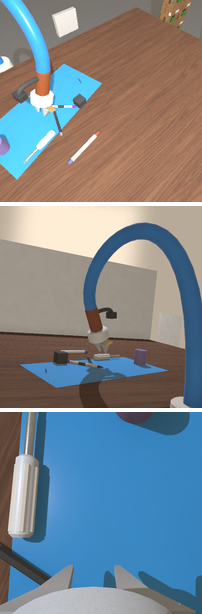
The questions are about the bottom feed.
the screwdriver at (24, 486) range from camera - 5.6 in
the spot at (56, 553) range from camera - 6.2 in
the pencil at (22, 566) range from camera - 5.7 in
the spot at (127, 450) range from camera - 6.7 in
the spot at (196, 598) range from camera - 6.1 in
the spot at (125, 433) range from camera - 6.8 in
